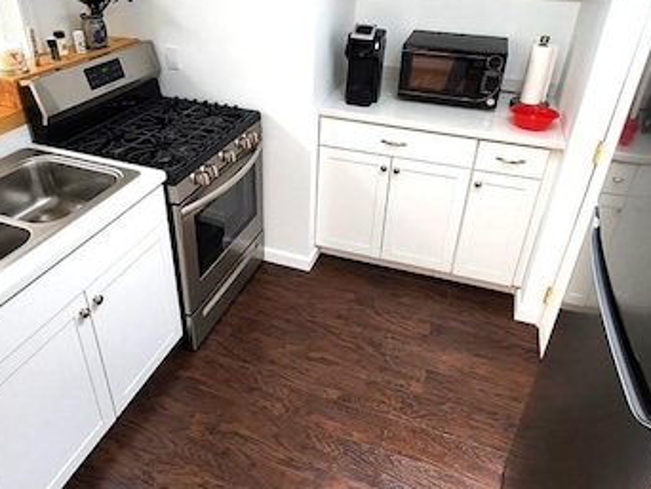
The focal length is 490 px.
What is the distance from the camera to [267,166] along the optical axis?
2491mm

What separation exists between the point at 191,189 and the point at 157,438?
94cm

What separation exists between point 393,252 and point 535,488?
144cm

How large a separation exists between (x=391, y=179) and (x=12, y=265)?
64.9 inches

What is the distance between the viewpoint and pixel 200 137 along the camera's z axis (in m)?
1.99

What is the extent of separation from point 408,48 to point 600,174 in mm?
996

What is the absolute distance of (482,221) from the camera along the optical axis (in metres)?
2.36

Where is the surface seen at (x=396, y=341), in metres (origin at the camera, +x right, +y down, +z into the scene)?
(0.31, 0.43, 2.33)

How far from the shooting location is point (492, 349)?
7.62 feet

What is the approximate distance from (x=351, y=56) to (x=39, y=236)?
60.6 inches

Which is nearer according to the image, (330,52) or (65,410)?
(65,410)

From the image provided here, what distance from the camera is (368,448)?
1.89m

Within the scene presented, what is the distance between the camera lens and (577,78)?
2070 mm

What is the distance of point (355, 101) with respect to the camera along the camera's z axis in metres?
2.33

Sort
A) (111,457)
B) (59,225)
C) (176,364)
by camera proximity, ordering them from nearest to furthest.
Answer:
(59,225) < (111,457) < (176,364)

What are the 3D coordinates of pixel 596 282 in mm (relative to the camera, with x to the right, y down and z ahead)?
(546, 70, 1050)

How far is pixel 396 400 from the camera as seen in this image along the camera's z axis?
81.3 inches

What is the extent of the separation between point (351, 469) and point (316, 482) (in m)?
0.13

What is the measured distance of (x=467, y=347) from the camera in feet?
7.62

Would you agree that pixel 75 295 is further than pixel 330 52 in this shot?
No

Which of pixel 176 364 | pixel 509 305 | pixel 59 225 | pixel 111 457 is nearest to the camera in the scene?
pixel 59 225

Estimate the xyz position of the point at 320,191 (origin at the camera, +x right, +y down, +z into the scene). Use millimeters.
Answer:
(-37, -290, 2535)

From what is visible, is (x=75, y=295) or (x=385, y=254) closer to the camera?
(x=75, y=295)
